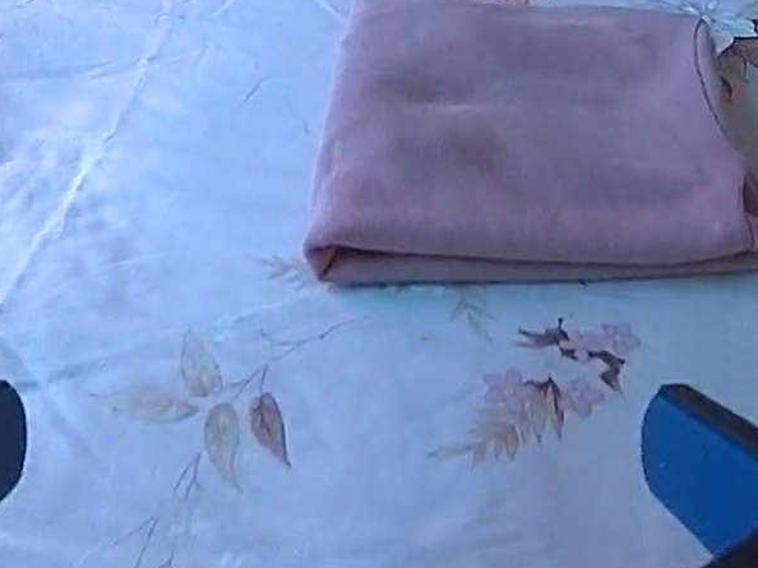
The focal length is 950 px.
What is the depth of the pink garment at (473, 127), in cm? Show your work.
True span ≈ 22.7 cm
Edges: (321, 130), (726, 124)
Span in pixels = √((726 − 321)² + (130 − 124)²) = 405 px
Depth = focal length × true span ÷ span in pixels = 950 × 22.7 ÷ 405 = 53.2 cm
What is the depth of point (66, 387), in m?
0.42
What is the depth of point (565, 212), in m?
0.47
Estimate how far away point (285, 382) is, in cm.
42.5
